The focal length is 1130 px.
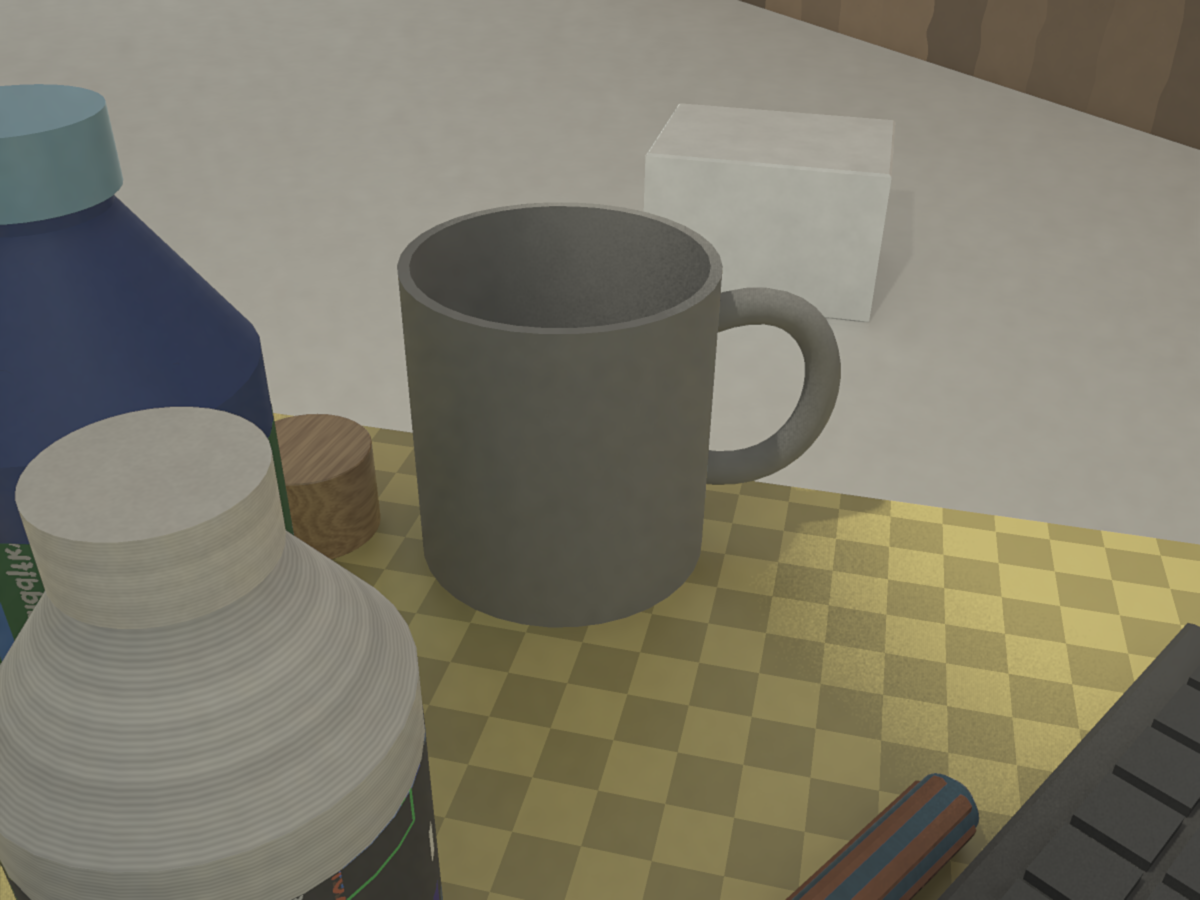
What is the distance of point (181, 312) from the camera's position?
190mm

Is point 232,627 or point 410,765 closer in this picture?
point 232,627

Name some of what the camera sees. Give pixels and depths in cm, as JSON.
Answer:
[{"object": "cylinder", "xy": [329, 481], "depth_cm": 30.8}]

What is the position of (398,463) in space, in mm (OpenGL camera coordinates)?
(-65, -4, -364)

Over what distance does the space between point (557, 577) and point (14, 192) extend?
16.0 centimetres

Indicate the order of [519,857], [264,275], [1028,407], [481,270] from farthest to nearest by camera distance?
[264,275]
[1028,407]
[481,270]
[519,857]

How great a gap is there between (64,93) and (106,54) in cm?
344.1

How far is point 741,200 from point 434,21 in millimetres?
2199

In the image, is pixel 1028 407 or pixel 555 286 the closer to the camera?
pixel 555 286

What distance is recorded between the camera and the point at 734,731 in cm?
26.9

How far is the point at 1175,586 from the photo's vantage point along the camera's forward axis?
316 millimetres

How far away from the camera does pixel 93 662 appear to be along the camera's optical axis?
0.448 ft

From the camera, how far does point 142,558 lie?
129 mm

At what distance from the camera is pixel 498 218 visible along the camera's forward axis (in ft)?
1.033

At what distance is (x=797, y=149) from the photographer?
1.772 meters

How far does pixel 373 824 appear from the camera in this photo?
6.00 inches

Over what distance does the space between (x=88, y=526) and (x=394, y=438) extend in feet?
0.810

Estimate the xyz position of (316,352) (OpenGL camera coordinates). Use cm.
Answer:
(-43.0, 14.8, -170.8)
